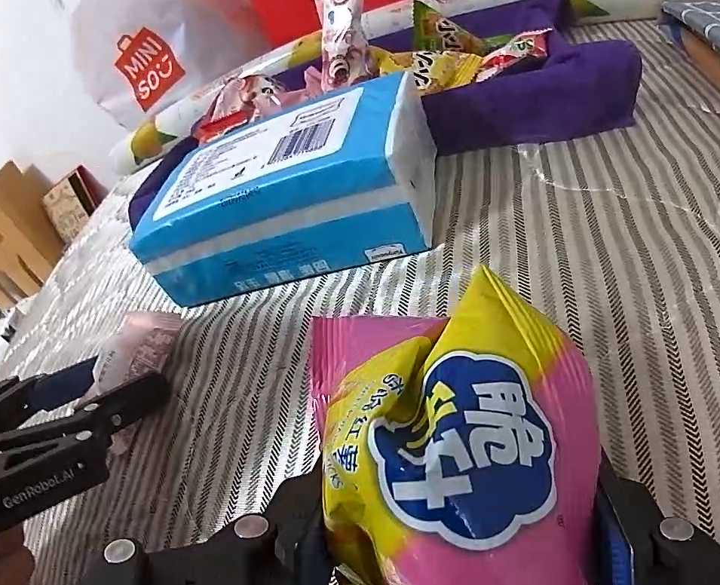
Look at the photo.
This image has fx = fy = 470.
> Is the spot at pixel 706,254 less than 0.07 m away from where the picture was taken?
nope
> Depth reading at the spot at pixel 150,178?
0.364 m
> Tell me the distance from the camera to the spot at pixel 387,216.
0.195 m
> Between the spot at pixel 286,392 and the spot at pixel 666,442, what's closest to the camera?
the spot at pixel 666,442
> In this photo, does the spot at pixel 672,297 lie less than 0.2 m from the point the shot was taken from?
yep
